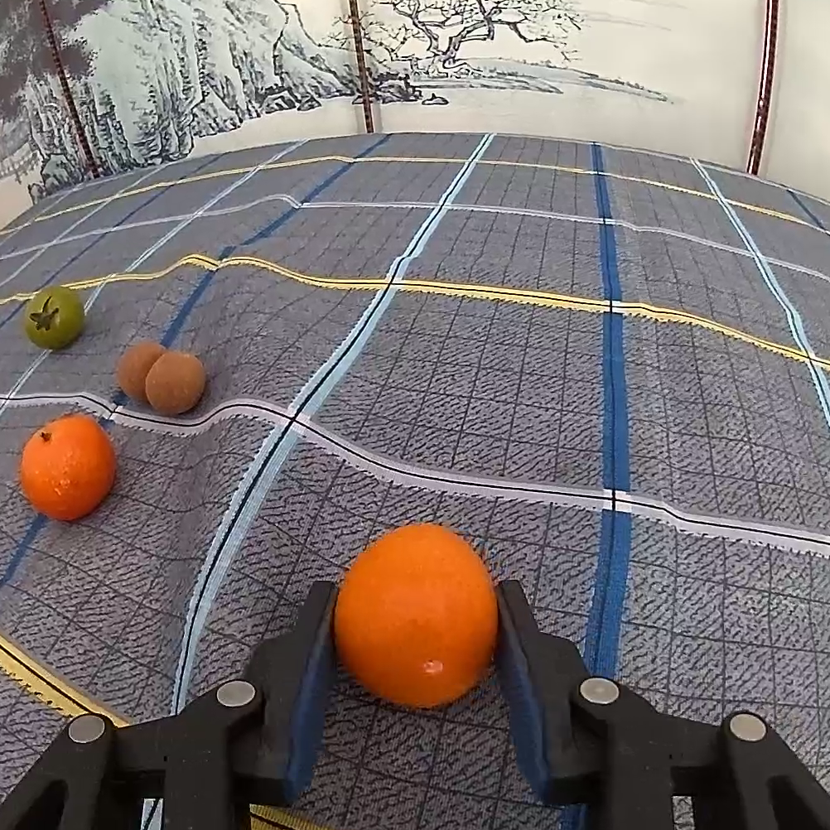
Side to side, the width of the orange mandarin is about 35 millimeters.
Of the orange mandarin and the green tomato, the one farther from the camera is the green tomato.
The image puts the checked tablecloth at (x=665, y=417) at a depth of 166 millimeters.
